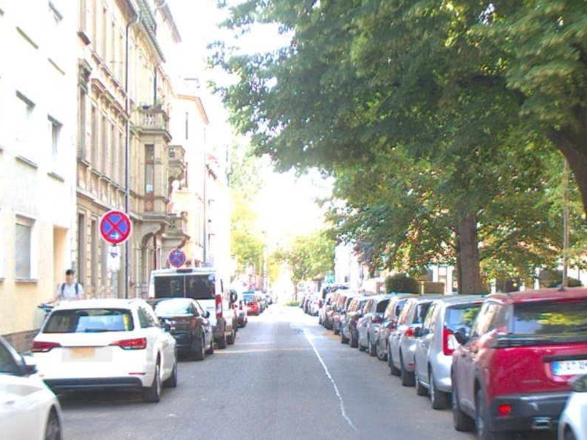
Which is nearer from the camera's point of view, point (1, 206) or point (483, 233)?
point (1, 206)

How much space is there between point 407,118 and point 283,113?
3075mm

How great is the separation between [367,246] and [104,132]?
71.3ft

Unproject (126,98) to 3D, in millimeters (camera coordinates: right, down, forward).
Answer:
(-6488, -4492, 47245)

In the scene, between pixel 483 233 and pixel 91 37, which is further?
pixel 483 233

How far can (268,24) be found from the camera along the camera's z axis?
813 inches

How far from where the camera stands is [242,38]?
104 ft

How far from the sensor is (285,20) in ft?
66.9

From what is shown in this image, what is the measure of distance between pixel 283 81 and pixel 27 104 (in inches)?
246

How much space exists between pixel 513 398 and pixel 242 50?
20538mm

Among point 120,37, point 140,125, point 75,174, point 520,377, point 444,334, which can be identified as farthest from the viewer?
point 140,125

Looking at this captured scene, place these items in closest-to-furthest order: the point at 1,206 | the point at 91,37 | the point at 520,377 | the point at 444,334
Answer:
the point at 520,377, the point at 444,334, the point at 1,206, the point at 91,37

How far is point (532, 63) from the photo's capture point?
55.6ft

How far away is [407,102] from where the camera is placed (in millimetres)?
28353

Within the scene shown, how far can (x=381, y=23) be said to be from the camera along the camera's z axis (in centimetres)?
1987

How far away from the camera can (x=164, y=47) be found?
62.1 meters

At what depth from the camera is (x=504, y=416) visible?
1084 cm

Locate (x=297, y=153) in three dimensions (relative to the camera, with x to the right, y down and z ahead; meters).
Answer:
(0.11, -1.55, 29.70)

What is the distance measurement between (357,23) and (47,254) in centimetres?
1385

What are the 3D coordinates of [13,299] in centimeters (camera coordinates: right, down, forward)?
(-622, 169, 2672)

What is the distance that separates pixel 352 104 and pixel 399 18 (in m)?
8.81

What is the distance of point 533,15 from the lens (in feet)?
54.8
